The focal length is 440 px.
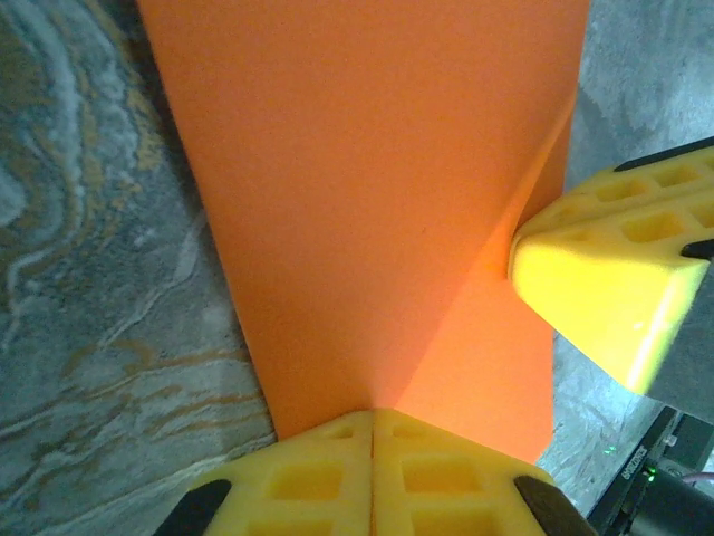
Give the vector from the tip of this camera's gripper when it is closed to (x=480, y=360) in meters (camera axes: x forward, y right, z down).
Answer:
(0.025, 0.031, -0.010)

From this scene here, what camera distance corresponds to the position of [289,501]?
58 millimetres

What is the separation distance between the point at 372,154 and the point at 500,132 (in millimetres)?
37

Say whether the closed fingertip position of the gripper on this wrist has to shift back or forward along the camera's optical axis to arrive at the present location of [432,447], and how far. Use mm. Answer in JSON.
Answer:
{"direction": "back", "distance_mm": 21}

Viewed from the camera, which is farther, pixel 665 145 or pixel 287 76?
pixel 665 145

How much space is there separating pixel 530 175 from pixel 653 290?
3.9 centimetres

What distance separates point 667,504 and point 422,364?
36.6 cm

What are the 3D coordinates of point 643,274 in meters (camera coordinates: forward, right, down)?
(0.083, 0.053, 0.001)

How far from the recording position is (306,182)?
64 mm

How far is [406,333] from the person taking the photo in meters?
0.092

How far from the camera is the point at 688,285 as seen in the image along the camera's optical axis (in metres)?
0.078

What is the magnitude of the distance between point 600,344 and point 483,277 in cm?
2.9

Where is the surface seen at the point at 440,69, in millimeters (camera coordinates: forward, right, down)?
(75, 13, -34)

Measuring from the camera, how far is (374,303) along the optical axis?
0.268ft

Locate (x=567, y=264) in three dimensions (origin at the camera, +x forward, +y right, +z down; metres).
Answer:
(0.096, 0.045, -0.001)

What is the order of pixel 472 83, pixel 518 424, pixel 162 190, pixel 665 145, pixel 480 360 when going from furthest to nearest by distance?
pixel 665 145, pixel 518 424, pixel 480 360, pixel 472 83, pixel 162 190

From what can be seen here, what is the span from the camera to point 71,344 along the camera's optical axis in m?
0.049

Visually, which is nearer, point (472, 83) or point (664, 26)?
point (472, 83)

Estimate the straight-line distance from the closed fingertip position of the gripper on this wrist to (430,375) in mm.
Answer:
20

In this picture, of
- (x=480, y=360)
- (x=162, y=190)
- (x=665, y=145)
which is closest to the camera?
(x=162, y=190)

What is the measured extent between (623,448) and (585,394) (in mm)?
172

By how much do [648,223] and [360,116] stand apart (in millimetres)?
69

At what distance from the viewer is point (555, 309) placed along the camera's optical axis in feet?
0.342

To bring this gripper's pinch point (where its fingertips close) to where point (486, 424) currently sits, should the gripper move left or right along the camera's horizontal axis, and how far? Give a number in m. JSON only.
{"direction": "right", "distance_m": 0.037}

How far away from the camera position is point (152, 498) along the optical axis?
0.063 m

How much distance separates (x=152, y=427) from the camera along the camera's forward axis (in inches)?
2.33

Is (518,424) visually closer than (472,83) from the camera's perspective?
No
